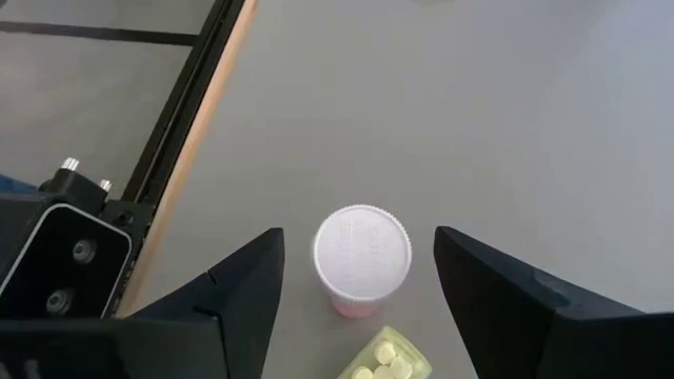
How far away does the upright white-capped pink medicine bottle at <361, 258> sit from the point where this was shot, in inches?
3.5 in.
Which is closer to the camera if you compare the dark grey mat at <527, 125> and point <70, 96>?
The dark grey mat at <527, 125>.
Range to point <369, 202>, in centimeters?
16.3 cm.
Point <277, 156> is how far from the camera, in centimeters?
17.7 cm.
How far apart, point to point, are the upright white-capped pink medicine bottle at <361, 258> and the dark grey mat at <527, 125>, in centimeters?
14.0 cm.
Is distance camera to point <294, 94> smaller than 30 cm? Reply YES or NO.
YES.
